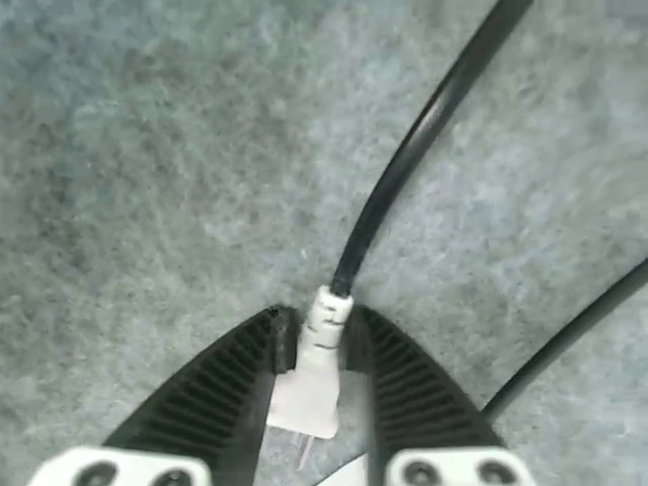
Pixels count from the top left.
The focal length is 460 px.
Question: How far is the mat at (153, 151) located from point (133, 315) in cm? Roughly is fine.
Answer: roughly 4cm

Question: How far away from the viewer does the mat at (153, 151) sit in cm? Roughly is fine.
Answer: roughly 10cm

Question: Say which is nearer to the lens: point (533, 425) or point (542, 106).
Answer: point (542, 106)

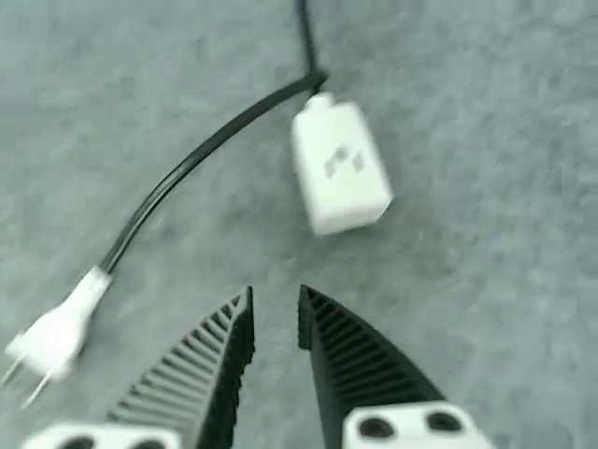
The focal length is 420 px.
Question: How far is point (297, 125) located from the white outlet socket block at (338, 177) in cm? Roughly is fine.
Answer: roughly 3cm

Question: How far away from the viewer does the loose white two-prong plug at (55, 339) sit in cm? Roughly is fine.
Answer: roughly 15cm

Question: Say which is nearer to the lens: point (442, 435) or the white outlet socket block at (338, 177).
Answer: point (442, 435)

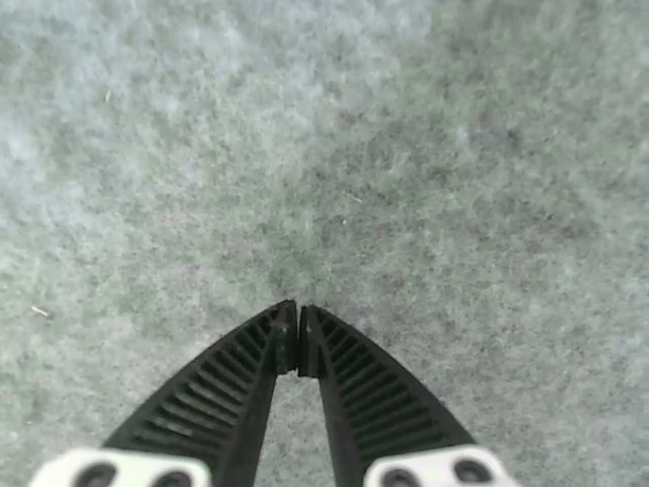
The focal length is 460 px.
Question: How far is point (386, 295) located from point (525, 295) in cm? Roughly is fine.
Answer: roughly 4cm

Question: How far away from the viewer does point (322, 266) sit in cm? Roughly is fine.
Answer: roughly 12cm

